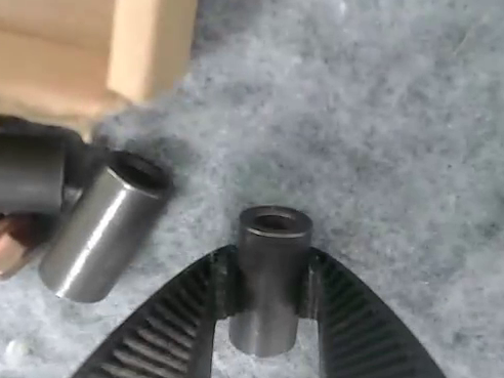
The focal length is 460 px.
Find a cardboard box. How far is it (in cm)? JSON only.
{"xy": [150, 30], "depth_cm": 6.3}
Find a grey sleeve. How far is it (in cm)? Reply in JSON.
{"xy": [103, 233], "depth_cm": 10.4}
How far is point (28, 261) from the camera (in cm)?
11.7
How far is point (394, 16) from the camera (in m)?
0.106
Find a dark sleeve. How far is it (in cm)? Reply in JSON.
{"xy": [268, 274], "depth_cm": 10.9}
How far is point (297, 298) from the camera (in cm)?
11.6
